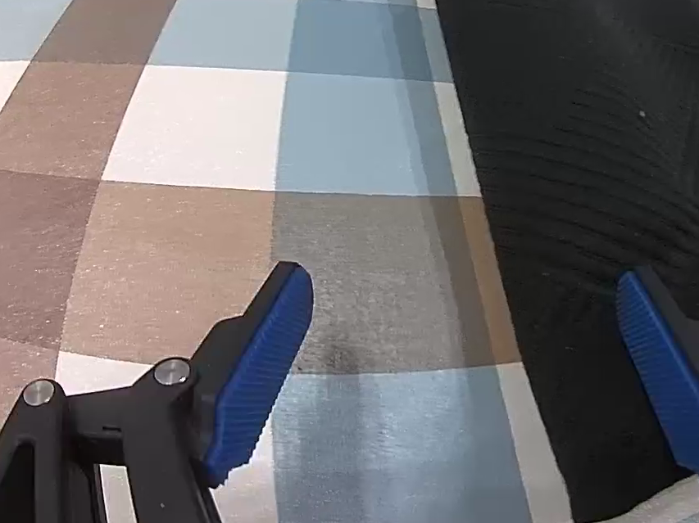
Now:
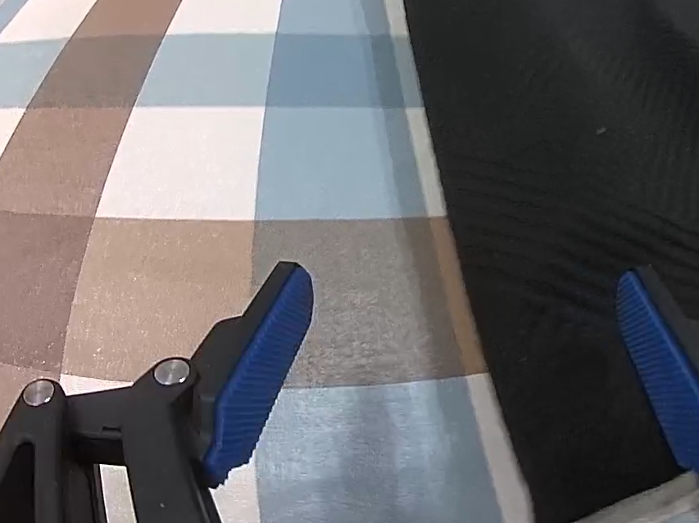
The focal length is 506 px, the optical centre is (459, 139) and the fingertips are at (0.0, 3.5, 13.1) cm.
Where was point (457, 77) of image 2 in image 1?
[491, 54]
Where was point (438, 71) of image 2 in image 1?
[467, 46]
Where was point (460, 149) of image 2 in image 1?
[495, 129]
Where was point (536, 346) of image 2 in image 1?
[573, 335]
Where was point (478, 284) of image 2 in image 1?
[513, 269]
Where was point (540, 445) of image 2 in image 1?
[573, 440]
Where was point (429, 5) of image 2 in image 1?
out of view
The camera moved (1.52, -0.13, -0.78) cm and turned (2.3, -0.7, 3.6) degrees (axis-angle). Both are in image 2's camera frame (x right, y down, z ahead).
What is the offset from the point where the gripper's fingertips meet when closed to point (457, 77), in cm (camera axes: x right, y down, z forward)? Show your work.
Match in image 1: (491, 54)
Lens distortion: small
Corrected for the turn = (491, 54) rotated by (-2.3, 0.7, -3.6) degrees = (492, 73)
Shift in x = 492 − 457 = 35 px
Pixels from centre = 492 − 459 = 33 px
Depth = (focal length × move right − pixels from centre × move ahead) / shift = (506 × 1.52 − 33 × (-0.78)) / 35 = (769.12 − (-25.74)) / 35 = 794.86 / 35 = 22.7 cm
Right of the camera = (x − centre x) × depth / focal length = (457 − 459) × 22.7 / 506 = -0.1 cm
Down from the camera = (y − centre y) × depth / focal length = (77 − 139) × 22.7 / 506 = -2.8 cm
From the fingertips = (right, down, depth) − fingertips = (-0.1, -2.8, 22.7) − (0.0, 3.5, 13.1) = (-0.1, -6.3, 9.6) cm
Between the fingers? no
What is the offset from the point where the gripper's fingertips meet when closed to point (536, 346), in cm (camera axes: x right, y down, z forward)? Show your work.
Match in image 1: (573, 335)
Lens distortion: large, but it mostly cancels out here
Corrected for the turn = (573, 335) rotated by (-2.3, 0.7, -3.6) degrees = (594, 351)
Shift in x = 594 − 536 = 58 px
Pixels from centre = 594 − 459 = 135 px
Depth = (focal length × move right − pixels from centre × move ahead) / shift = (506 × 1.52 − 135 × (-0.78)) / 58 = (769.12 − (-105.3)) / 58 = 874.42 / 58 = 15.1 cm
Right of the camera ≈ 2.5 cm
Down from the camera ≈ 6.6 cm
From the fingertips = (right, down, depth) − fingertips = (2.5, 6.6, 15.1) − (0.0, 3.5, 13.1) = (2.5, 3.1, 2.0) cm
Between the fingers? no
